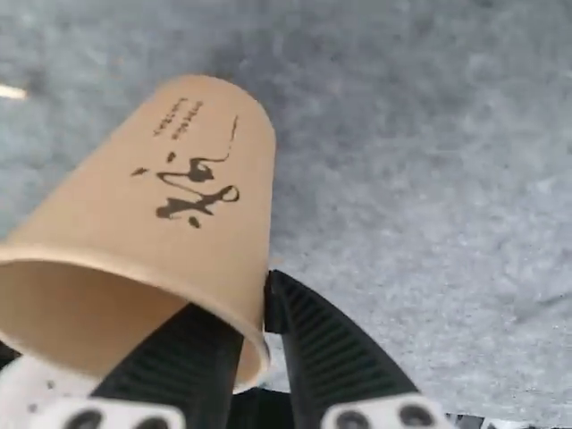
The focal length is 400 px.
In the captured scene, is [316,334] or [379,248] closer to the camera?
[316,334]

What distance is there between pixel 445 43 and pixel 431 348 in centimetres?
16.5

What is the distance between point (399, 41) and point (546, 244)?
118 mm

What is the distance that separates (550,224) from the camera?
0.606 ft

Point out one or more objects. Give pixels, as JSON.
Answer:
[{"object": "paper cup", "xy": [162, 214]}]

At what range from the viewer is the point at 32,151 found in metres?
0.20

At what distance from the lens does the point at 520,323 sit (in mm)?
217

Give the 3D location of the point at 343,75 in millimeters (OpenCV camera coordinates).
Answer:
(24, -53, 161)

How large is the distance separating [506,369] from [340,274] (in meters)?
0.12

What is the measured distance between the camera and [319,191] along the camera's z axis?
0.19 metres

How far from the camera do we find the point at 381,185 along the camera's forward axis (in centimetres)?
18.3

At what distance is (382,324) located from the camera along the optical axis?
0.752 feet

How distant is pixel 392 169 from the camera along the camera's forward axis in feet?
0.59

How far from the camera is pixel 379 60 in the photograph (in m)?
0.16

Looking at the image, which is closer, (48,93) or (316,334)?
(316,334)

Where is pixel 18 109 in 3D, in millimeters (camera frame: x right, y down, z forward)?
(-125, -48, 193)

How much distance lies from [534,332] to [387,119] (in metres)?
0.15

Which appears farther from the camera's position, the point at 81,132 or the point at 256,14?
the point at 81,132
